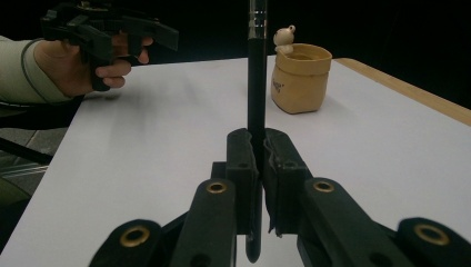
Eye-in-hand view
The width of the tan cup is 73 mm.
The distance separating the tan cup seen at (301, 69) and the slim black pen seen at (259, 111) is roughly 237 mm.
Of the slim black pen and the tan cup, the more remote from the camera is the tan cup.
